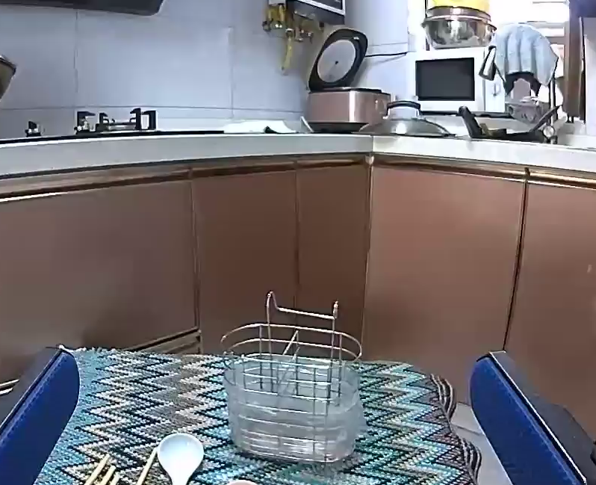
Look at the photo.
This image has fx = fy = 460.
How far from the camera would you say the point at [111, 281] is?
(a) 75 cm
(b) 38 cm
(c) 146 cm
a
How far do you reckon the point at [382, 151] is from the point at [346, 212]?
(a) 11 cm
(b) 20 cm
b
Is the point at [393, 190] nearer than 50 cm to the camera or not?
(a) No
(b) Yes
a
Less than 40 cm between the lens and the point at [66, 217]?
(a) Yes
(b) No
b
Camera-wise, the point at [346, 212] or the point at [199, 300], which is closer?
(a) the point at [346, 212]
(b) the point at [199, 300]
b
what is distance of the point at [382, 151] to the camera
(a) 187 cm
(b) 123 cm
b
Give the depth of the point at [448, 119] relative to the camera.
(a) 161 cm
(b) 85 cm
a
